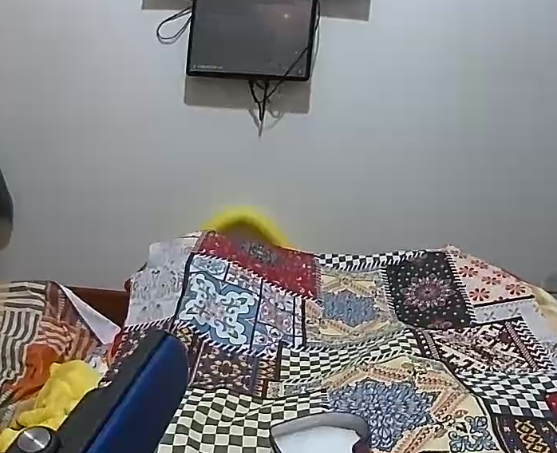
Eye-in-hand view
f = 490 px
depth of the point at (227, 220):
167.3cm
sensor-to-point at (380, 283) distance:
100.0cm
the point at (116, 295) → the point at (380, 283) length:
59.9cm
